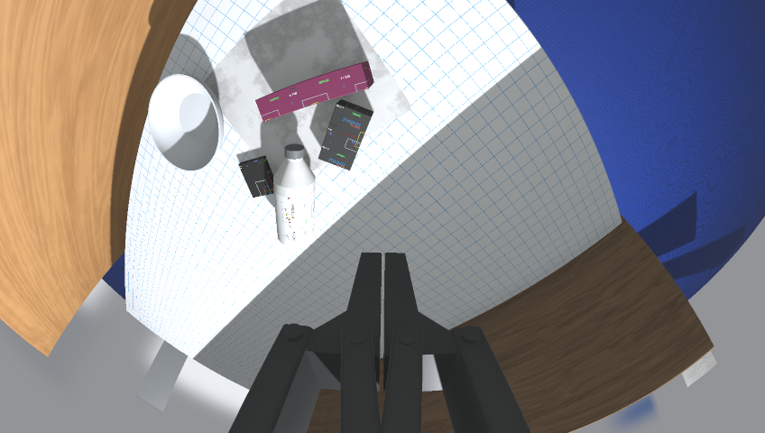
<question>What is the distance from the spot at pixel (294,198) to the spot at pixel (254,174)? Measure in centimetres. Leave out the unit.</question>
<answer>10.9</answer>
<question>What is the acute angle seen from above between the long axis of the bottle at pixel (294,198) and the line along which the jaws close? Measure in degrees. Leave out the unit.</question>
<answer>81</answer>
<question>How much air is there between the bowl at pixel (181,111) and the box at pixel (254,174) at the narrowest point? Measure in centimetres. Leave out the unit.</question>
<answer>4.6</answer>
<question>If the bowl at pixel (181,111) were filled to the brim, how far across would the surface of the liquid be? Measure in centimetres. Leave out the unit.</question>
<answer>16.7</answer>
